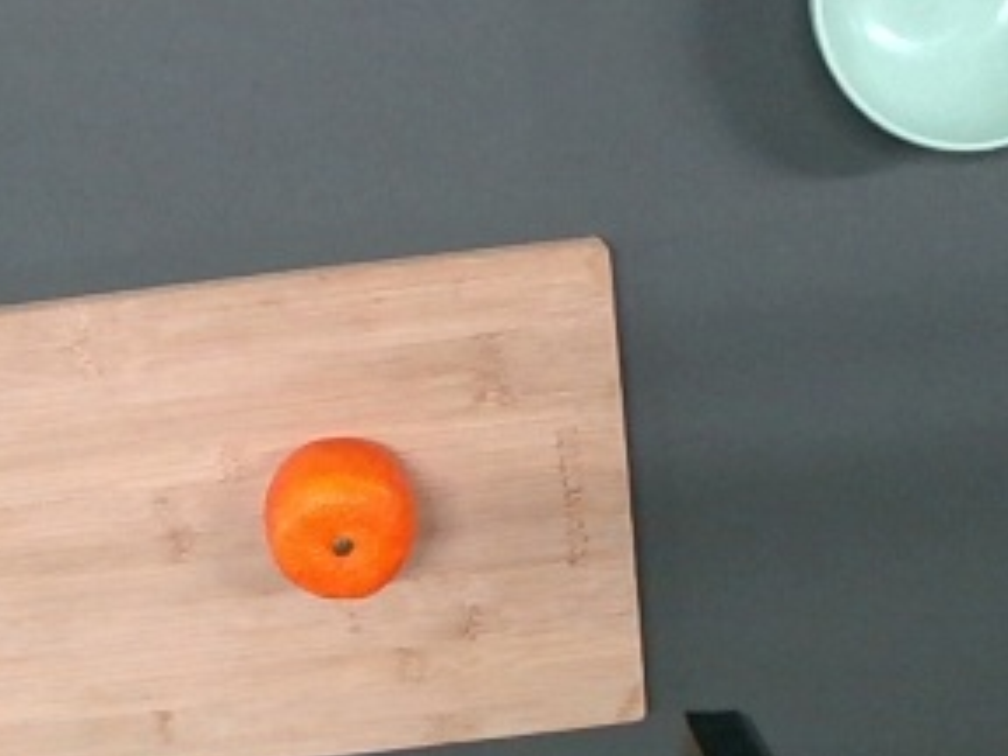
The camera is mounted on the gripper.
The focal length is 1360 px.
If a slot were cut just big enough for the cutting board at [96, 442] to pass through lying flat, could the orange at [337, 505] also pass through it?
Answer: yes
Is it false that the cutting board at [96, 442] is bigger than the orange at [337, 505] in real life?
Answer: no
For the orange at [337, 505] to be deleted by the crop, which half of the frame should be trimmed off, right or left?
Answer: left
